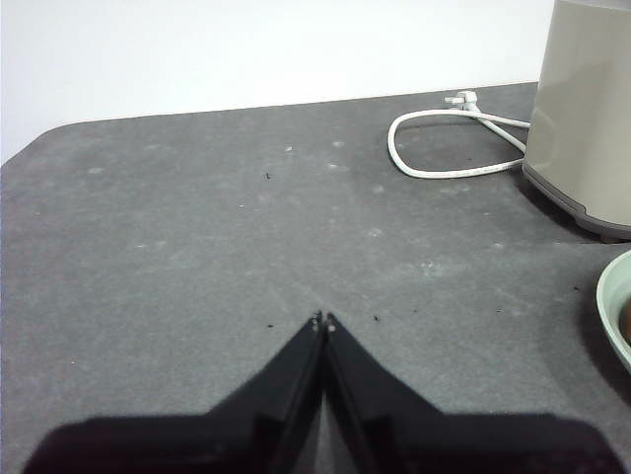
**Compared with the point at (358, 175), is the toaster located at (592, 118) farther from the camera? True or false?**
false

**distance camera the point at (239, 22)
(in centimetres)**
around 68 centimetres

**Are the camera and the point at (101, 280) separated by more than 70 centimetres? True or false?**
false

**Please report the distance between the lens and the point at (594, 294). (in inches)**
around 12 inches

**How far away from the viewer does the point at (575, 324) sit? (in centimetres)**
around 29 centimetres

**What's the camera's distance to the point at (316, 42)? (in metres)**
around 0.71 metres

